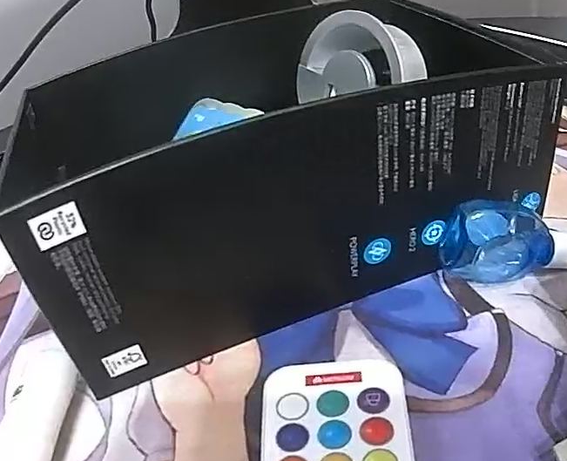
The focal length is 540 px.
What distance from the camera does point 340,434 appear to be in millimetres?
130

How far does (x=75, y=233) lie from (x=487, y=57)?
15.7 cm

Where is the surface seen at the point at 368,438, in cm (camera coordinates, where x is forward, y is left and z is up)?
(12.8, -2.2, -5.3)

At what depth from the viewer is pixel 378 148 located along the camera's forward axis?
14.9 cm

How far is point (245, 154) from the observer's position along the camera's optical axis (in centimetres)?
13.6

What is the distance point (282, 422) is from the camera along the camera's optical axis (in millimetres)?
135

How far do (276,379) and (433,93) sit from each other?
92 mm

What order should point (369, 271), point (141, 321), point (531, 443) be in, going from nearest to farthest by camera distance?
point (531, 443)
point (141, 321)
point (369, 271)

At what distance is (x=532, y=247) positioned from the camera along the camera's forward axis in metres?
0.167

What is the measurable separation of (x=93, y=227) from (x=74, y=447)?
0.230ft

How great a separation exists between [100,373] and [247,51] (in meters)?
0.155

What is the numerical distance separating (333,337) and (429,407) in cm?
4.0

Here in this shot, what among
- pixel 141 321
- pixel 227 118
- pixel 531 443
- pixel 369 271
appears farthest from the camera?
pixel 227 118

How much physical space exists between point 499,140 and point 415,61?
0.143 ft

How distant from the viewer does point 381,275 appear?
17.7 cm

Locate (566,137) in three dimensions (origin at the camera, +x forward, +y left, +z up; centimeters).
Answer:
(26.6, -15.3, 6.0)

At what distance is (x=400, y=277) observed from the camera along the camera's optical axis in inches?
7.12

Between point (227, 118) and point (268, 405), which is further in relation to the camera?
point (227, 118)

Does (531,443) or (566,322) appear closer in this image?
(531,443)

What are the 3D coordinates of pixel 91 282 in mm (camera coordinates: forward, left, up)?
(138, 52, -12)

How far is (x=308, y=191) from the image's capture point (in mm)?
149

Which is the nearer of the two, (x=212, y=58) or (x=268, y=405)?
(x=268, y=405)

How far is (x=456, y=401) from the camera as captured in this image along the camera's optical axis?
0.141 meters
